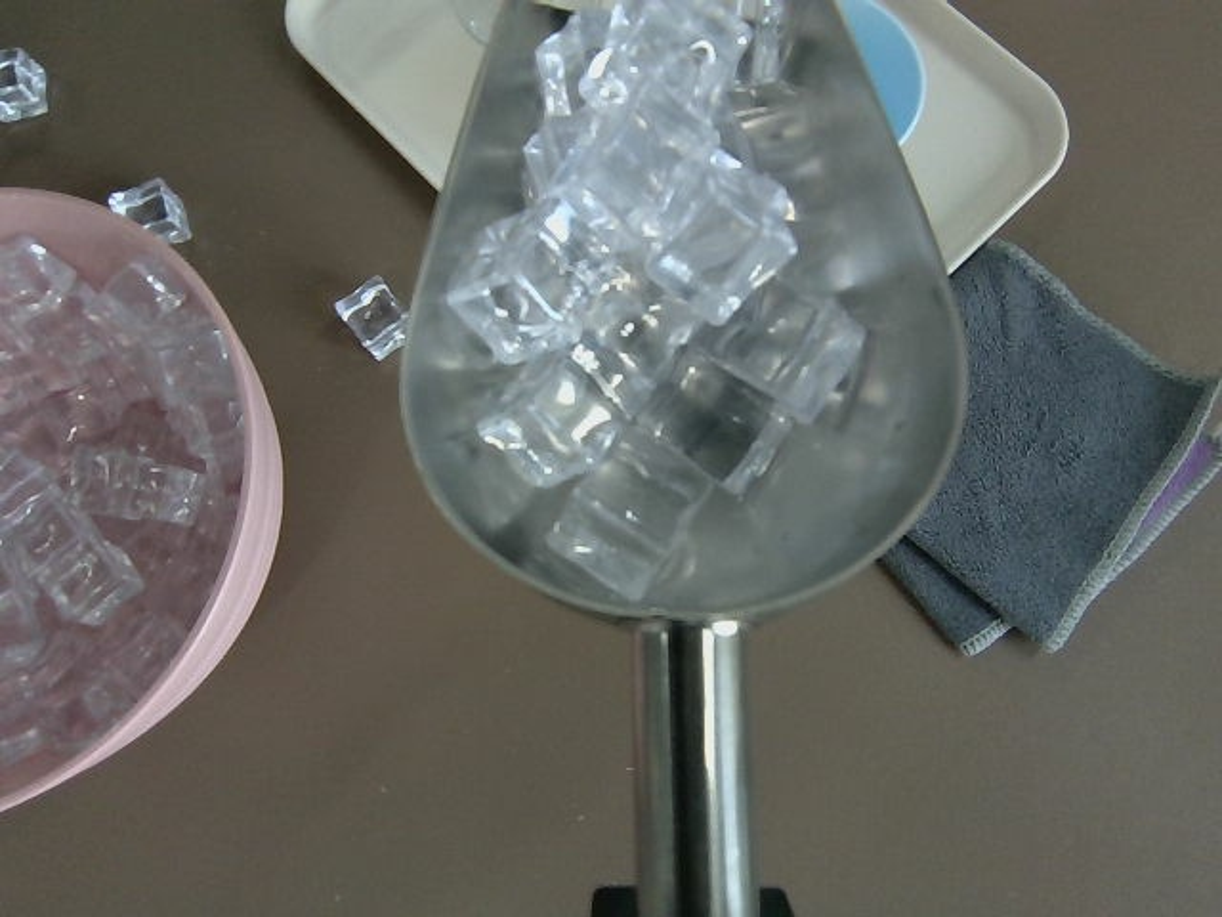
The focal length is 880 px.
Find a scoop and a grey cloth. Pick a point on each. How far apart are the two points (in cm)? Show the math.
Scoop: at (688, 381), depth ≈ 17.1 cm
Grey cloth: at (1072, 461), depth ≈ 34.8 cm
Offset in the image plane ≈ 16.7 cm
Depth offset = 34.8 - 17.1 = 17.7 cm
Straight-line distance = sqrt(offset in the image plane^2 + depth offset^2) = sqrt(16.7^2 + 17.7^2) = 24.3 cm
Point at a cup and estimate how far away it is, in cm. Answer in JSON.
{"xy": [881, 58], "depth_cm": 35.8}
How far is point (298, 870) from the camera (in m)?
0.328
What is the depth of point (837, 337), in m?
0.176
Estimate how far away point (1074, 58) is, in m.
0.395
